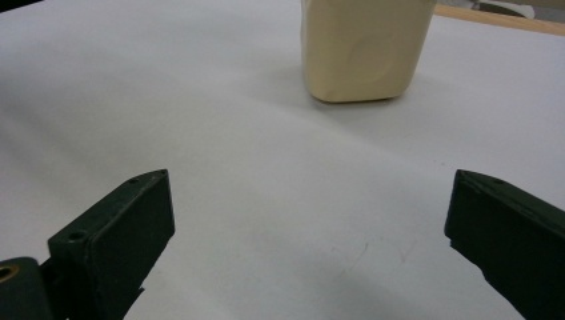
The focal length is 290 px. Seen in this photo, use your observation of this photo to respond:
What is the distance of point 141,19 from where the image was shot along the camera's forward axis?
1.276ft

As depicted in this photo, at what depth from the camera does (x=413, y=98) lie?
0.234 metres

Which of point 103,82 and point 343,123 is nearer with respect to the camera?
point 343,123

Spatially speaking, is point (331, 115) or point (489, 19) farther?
point (489, 19)

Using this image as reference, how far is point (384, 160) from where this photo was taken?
7.44 inches

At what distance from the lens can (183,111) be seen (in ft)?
0.784

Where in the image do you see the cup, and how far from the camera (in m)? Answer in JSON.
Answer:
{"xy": [363, 51], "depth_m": 0.196}

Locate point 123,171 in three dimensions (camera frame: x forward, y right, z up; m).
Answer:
(0.196, -0.108, -0.008)

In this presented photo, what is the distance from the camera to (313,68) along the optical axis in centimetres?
21.3

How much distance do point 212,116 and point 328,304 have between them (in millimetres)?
161

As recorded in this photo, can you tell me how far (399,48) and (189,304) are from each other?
198 millimetres

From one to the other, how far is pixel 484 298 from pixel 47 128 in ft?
1.026

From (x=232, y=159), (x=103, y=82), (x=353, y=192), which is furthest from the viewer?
(x=103, y=82)

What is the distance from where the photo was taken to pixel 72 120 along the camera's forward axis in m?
0.239

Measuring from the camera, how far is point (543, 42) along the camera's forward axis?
28.4 cm

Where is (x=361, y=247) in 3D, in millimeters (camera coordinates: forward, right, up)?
(149, 41, -45)

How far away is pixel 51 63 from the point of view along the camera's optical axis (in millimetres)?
314

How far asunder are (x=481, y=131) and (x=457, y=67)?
89mm
